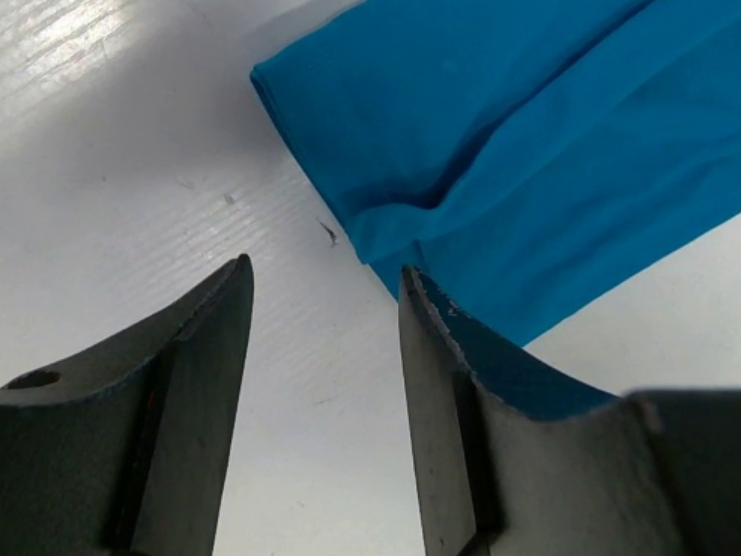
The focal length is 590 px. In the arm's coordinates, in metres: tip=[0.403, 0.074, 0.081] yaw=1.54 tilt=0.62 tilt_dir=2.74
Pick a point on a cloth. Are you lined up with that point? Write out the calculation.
Cloth: pixel (595, 78)
Going straight down, the gripper lands at: (284, 197)
Gap right in the picture: about 0.112 m
Gap up in the picture: about 0.042 m
Picture right, in the arm's axes = (cos(yaw), sin(yaw)) = (cos(1.54), sin(1.54)) = (0.031, 1.000)
Picture up, in the arm's axes = (-sin(yaw), cos(yaw)) = (-1.000, 0.031)
Move = gap right * picture right + gap up * picture up = 0.112 * (0.031, 1.000) + 0.042 * (-1.000, 0.031) = (-0.039, 0.113) m
New position = tip + move = (0.403, 0.074) + (-0.039, 0.113) = (0.364, 0.187) m
Distance to move = sqrt((-0.039)^2 + 0.113^2) = 0.120 m
Lined up (within 0.02 m)? 0.120 >= 0.02, so no
